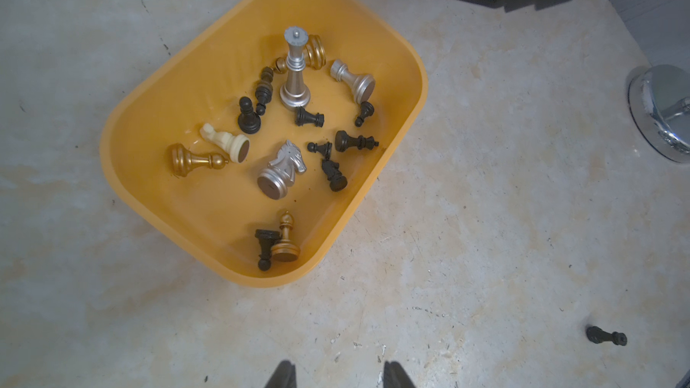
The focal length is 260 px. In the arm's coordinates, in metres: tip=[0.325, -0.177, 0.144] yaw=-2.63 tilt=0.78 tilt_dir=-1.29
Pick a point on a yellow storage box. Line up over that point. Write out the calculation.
Yellow storage box: at (179, 209)
Where the gripper would land: (295, 329)
Offset right in the picture ≈ -0.101 m
Offset up in the picture ≈ 0.091 m
Picture right, in the arm's axes = (cos(yaw), sin(yaw)) = (cos(-2.63), sin(-2.63)) = (-0.872, -0.490)
Picture up, in the arm's axes = (-sin(yaw), cos(yaw)) = (0.490, -0.872)
Move = offset right · picture right + offset up · picture up = -0.101 · (-0.872, -0.490) + 0.091 · (0.490, -0.872) = (0.133, -0.030) m
New position = tip + move = (0.325, -0.177) + (0.133, -0.030) = (0.458, -0.207) m
Distance to move = √(0.133² + (-0.030)²) = 0.136 m
Lined up before moving (within 0.02 m)? 0.136 ≥ 0.02, so no
